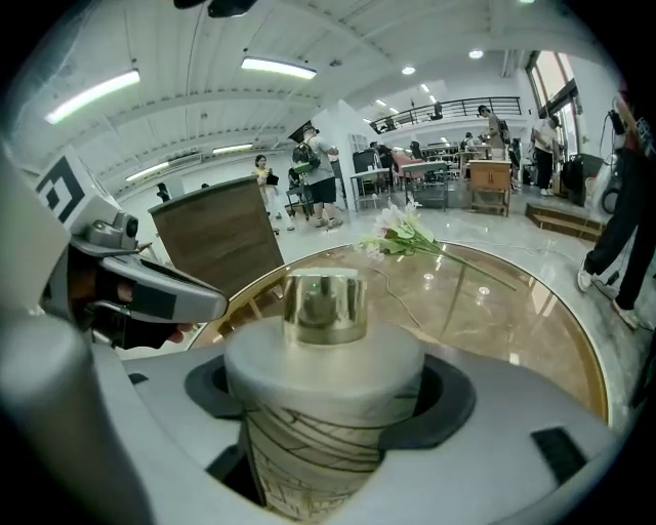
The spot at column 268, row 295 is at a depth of 0.37 metres.
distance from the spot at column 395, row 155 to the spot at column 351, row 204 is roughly 1.45 metres
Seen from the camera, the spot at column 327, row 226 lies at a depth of 2.54 metres.
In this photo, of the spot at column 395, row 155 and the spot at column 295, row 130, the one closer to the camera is the spot at column 395, row 155.
